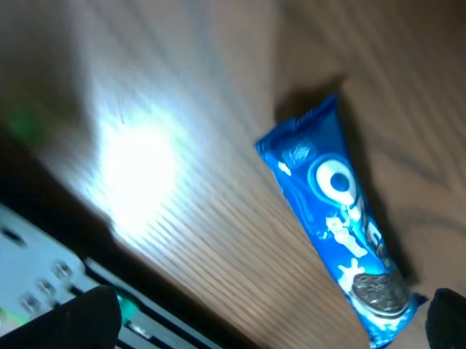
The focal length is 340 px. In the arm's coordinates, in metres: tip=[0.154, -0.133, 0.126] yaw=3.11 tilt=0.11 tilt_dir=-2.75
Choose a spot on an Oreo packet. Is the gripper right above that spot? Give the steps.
Oreo packet: pixel (301, 149)
Going straight down, the gripper lands at: (248, 155)
Error right in the picture ≈ 0.028 m
Error up in the picture ≈ 0.015 m
Picture right, in the arm's axes = (cos(yaw), sin(yaw)) = (cos(3.11), sin(3.11)) = (-1.000, 0.032)
Picture up, in the arm's axes = (-sin(yaw), cos(yaw)) = (-0.032, -1.000)
Move = error right × picture right + error up × picture up = 0.028 × (-1.000, 0.032) + 0.015 × (-0.032, -1.000) = (-0.028, -0.014) m
Target = tip + move = (0.154, -0.133) + (-0.028, -0.014) = (0.126, -0.147) m
Length of the move = √((-0.028)² + (-0.014)²) = 0.031 m
Lined up (within 0.02 m)? 0.031 ≥ 0.02, so no
